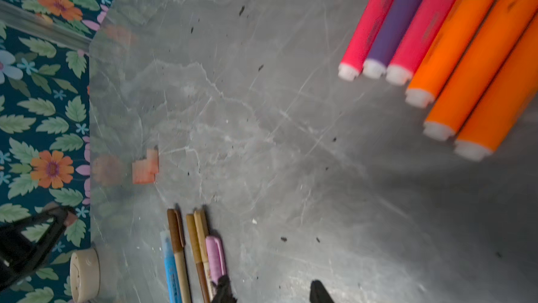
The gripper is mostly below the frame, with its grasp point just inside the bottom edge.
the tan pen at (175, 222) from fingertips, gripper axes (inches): left by 5.1, down by 3.6 and forward by 6.5
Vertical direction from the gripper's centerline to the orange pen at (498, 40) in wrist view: up
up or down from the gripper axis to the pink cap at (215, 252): down
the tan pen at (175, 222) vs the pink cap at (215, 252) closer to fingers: pink cap
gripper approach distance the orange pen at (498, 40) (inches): 2.0
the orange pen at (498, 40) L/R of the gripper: right
